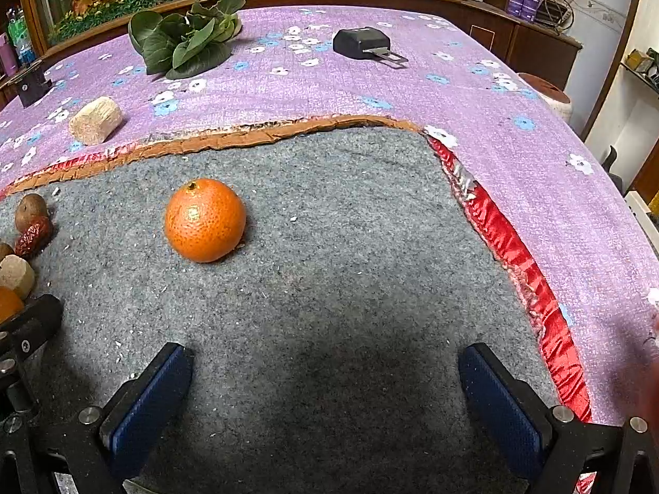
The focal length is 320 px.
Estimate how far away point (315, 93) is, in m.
0.228
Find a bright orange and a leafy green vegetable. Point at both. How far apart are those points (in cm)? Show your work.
Bright orange: pixel (205, 219), depth ≈ 11.8 cm
Leafy green vegetable: pixel (184, 37), depth ≈ 27.5 cm
Offset across the image ≈ 25.3 cm
Depth offset = 27.5 - 11.8 = 15.7 cm
Straight-line distance = √(offset across the image² + depth offset²) = √(25.3² + 15.7²) = 29.8 cm
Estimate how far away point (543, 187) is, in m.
0.171
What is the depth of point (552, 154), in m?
0.191
